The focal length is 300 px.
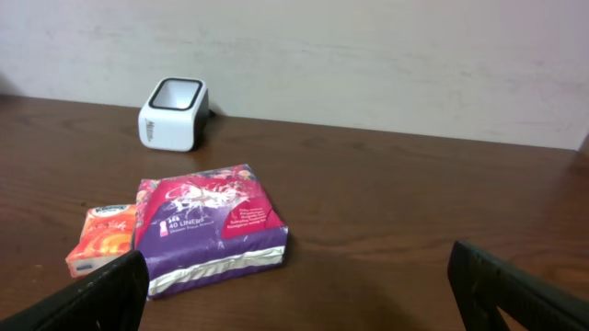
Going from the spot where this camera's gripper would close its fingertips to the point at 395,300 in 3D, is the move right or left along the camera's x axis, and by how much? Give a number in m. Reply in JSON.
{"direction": "right", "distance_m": 0.097}

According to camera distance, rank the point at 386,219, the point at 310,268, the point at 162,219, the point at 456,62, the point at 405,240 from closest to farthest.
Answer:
the point at 162,219 → the point at 310,268 → the point at 405,240 → the point at 386,219 → the point at 456,62

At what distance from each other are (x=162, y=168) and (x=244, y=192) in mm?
201

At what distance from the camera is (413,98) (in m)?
0.569

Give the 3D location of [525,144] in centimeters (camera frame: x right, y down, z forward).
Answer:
(47.1, -3.9, 59.7)

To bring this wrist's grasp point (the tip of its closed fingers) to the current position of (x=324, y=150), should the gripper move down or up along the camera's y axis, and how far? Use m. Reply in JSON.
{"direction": "up", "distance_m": 0.059}

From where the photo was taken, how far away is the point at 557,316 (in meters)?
0.055

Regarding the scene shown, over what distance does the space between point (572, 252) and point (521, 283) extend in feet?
1.337

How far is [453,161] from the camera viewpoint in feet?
1.709

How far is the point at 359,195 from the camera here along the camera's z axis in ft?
1.366

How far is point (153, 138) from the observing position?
1.538ft

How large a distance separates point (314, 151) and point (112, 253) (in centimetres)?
34.1

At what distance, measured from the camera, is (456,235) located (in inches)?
14.17

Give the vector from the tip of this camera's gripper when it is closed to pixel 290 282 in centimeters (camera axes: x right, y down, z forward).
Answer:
(-0.1, 7.9, 19.2)

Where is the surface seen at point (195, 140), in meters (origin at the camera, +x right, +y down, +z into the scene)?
(-0.156, -0.039, 0.483)

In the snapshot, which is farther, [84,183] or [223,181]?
[84,183]

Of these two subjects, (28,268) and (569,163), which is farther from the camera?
(569,163)

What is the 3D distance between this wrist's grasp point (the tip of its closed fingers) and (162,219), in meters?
0.202

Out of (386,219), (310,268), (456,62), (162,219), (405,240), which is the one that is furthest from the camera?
(456,62)

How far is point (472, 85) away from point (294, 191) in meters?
0.400

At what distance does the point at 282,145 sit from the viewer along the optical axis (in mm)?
529

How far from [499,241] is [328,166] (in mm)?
244

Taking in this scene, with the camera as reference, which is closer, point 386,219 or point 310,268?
point 310,268

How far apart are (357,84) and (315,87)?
80 millimetres

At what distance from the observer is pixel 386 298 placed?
0.916ft

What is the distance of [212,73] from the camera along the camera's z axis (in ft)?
1.893

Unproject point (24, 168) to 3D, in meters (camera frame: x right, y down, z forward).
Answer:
(-0.376, 0.006, 0.415)
